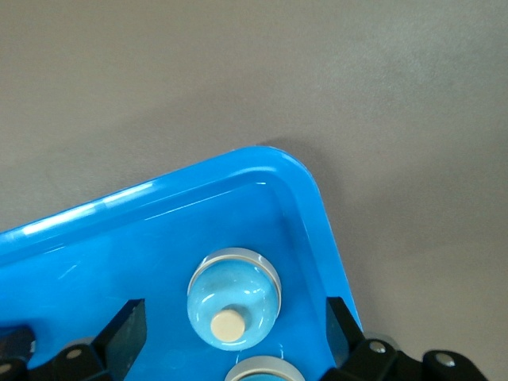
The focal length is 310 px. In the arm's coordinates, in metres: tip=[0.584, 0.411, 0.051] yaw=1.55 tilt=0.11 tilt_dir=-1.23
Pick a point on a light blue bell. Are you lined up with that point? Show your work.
Light blue bell: pixel (235, 298)
Spot straight below the gripper: (240, 287)
Gap right in the image ≈ -0.003 m
Gap up in the image ≈ -0.006 m
Image right, in the arm's axes = (cos(yaw), sin(yaw)) = (cos(1.55), sin(1.55)) = (0.021, 1.000)
Image up, in the arm's axes = (-sin(yaw), cos(yaw)) = (-1.000, 0.021)
Move = gap right · image right + gap up · image up = -0.003 · (0.021, 1.000) + (-0.006) · (-1.000, 0.021) = (0.006, -0.003) m
Goal = tip + move = (0.584, 0.411) + (0.006, -0.003) = (0.590, 0.408) m
Length of the move = √(0.006² + (-0.003)²) = 0.007 m
Lined up (within 0.02 m)? 0.007 < 0.02, so yes
